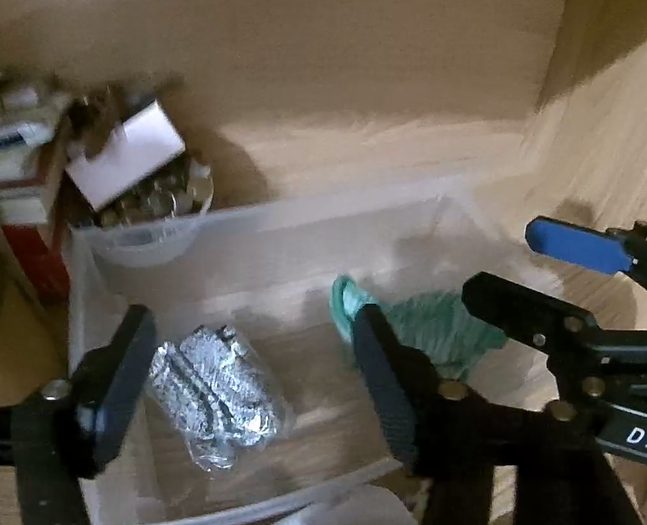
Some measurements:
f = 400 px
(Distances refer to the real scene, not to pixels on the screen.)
distance pixel x=231, y=0 to pixel x=548, y=213: 0.384 meters.
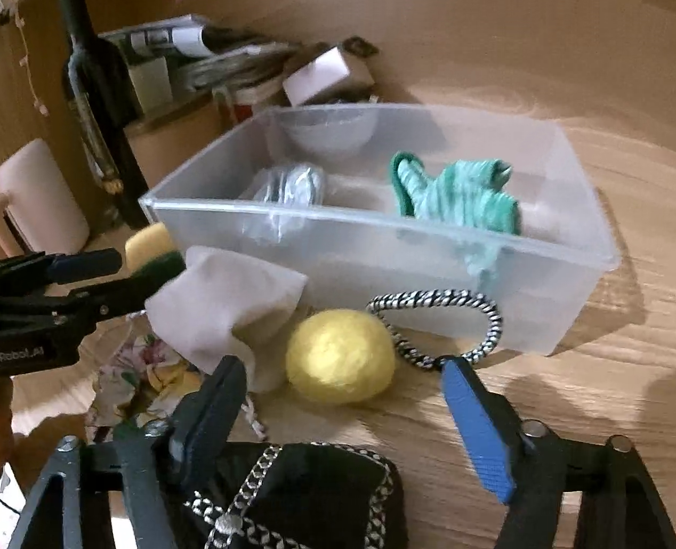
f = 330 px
distance pixel x=413, y=158 to pixel x=549, y=42: 0.212 meters.
